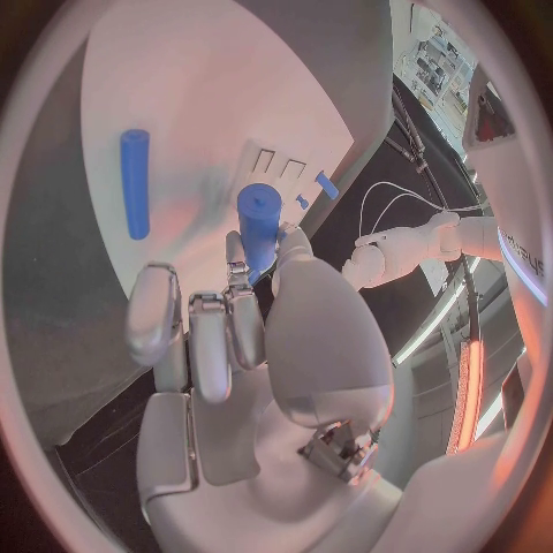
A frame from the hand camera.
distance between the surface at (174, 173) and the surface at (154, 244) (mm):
51
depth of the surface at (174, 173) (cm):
7.8
